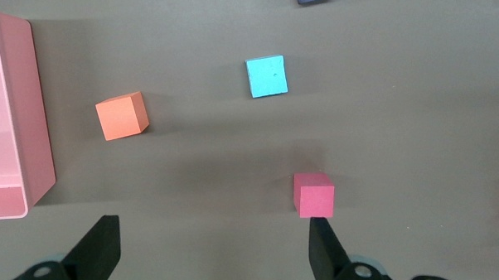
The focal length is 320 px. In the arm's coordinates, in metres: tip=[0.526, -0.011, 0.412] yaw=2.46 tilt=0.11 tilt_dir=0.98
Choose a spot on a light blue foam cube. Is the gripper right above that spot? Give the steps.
Light blue foam cube: at (268, 80)
Where the gripper would land: (228, 91)
Gap right in the image ≈ 0.065 m
Gap up in the image ≈ 0.026 m
Image right, in the arm's axes = (cos(yaw), sin(yaw)) = (cos(2.46), sin(2.46)) = (-0.777, 0.630)
Image up, in the arm's axes = (-sin(yaw), cos(yaw)) = (-0.630, -0.777)
Move = gap right × image right + gap up × image up = 0.065 × (-0.777, 0.630) + 0.026 × (-0.630, -0.777) = (-0.067, 0.021) m
Goal = tip + move = (0.526, -0.011) + (-0.067, 0.021) = (0.459, 0.010) m
Distance to move = √((-0.067)² + 0.021²) = 0.070 m
Lined up (within 0.02 m)? 0.070 ≥ 0.02, so no
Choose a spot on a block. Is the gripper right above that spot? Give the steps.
Block: at (122, 115)
Where the gripper would land: (228, 91)
Gap right in the image ≈ -0.171 m
Gap up in the image ≈ -0.024 m
Image right, in the arm's axes = (cos(yaw), sin(yaw)) = (cos(2.46), sin(2.46)) = (-0.777, 0.630)
Image up, in the arm's axes = (-sin(yaw), cos(yaw)) = (-0.630, -0.777)
Move = gap right × image right + gap up × image up = -0.171 × (-0.777, 0.630) + (-0.024) × (-0.630, -0.777) = (0.148, -0.089) m
Goal = tip + move = (0.526, -0.011) + (0.148, -0.089) = (0.674, -0.100) m
Distance to move = √(0.148² + (-0.089)²) = 0.173 m
Lined up (within 0.02 m)? 0.173 ≥ 0.02, so no
